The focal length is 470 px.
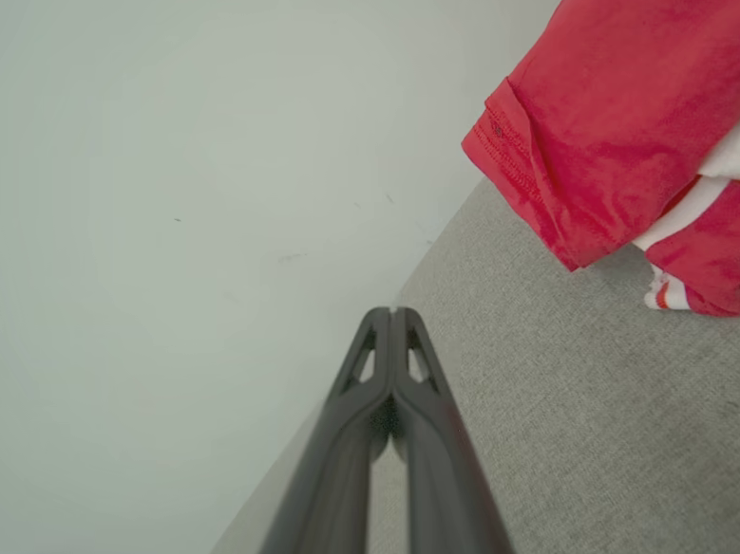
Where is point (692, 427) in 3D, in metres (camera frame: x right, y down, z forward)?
(0.112, 0.052, 0.157)

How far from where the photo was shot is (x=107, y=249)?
0.418 m

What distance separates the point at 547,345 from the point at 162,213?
0.327m

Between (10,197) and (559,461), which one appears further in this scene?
(10,197)

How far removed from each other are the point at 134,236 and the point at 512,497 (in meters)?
0.359

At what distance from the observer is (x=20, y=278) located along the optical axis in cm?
43.3

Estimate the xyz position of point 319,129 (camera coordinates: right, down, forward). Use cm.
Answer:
(-4.3, -13.0, 40.8)

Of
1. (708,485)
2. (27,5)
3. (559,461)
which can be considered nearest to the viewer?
(708,485)

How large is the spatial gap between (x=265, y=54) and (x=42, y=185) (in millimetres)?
209

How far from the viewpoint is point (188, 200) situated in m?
0.405

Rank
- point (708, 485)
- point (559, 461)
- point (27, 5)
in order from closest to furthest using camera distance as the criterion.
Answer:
point (708, 485) < point (559, 461) < point (27, 5)

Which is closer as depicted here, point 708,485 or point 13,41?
point 708,485

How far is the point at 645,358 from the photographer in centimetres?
18.5

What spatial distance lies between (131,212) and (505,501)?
357 mm

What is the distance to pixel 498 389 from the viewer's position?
10.21 inches

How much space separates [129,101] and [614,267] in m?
0.362

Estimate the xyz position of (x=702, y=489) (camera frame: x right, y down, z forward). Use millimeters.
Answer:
(107, 69, 146)

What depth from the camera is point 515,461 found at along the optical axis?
8.87 inches

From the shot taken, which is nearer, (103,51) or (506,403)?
(506,403)

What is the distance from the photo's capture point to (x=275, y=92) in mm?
383

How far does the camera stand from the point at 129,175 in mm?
389

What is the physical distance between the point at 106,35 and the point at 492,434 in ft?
1.256

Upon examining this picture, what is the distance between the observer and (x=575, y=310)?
23.2 cm
